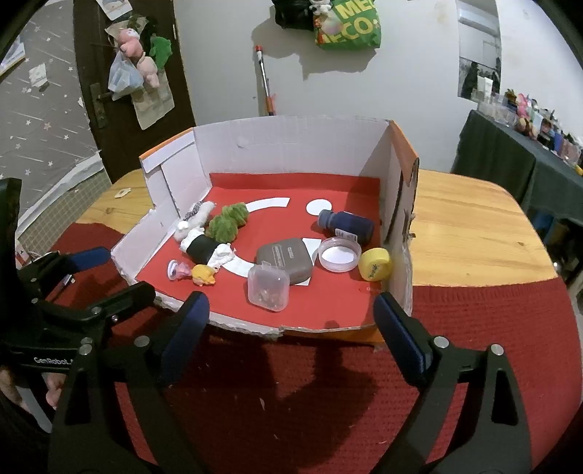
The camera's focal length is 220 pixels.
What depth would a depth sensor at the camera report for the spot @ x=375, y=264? Approximately 17.5 centimetres
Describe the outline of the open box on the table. Roughly rectangular
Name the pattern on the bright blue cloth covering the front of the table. The cloth on the front of the table is dark red, not bright blue.
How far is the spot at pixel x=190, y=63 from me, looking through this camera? Approximately 113.7 centimetres
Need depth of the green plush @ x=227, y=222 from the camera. Approximately 24.2 centimetres
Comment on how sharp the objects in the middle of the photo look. They look sharp and in focus.
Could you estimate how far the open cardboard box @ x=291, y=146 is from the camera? Approximately 27.9 centimetres
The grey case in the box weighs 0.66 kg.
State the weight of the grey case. 0.66 kg
